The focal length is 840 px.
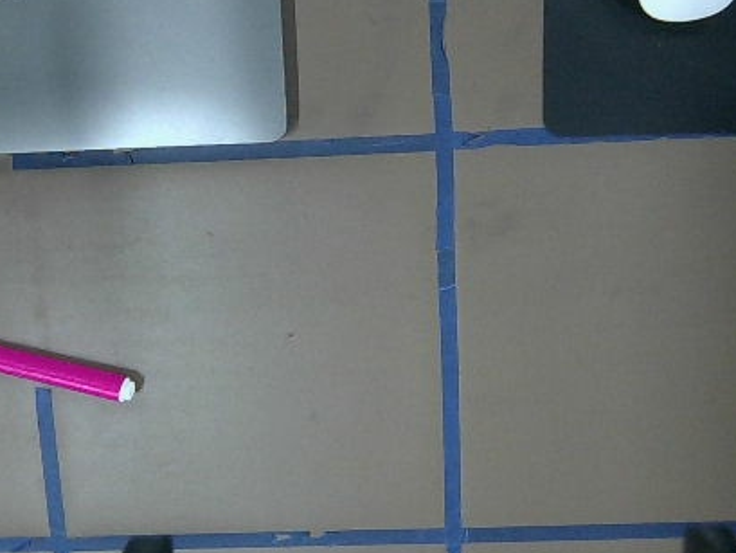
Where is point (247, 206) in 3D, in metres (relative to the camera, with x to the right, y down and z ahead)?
(-0.070, -0.041, 0.485)

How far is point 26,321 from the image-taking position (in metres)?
0.504

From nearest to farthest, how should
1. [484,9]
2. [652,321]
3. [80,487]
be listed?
1. [484,9]
2. [652,321]
3. [80,487]

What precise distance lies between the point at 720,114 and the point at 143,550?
16.67 inches

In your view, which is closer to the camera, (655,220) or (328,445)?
(655,220)

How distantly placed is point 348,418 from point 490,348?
3.76 inches

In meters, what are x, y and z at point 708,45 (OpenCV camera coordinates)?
(0.187, -0.127, 0.458)

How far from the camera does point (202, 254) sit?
492mm

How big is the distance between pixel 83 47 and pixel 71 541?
0.304 meters

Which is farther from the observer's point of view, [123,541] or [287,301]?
[123,541]

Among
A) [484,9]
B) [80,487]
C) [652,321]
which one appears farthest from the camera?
[80,487]

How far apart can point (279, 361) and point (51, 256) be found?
0.149 m

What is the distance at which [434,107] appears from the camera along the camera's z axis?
470 mm

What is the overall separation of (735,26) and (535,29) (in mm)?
109

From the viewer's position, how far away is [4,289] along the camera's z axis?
1.642 ft

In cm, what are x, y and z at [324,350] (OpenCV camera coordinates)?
(-2.6, 4.4, 50.1)

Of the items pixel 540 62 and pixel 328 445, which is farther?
pixel 328 445

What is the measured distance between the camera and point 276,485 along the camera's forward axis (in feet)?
1.704

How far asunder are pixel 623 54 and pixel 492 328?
17.1 cm

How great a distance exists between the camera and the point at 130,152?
1.576ft

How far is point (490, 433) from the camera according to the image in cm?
50.8

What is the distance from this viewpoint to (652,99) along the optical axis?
1.526 feet

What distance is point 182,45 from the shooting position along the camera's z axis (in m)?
0.460
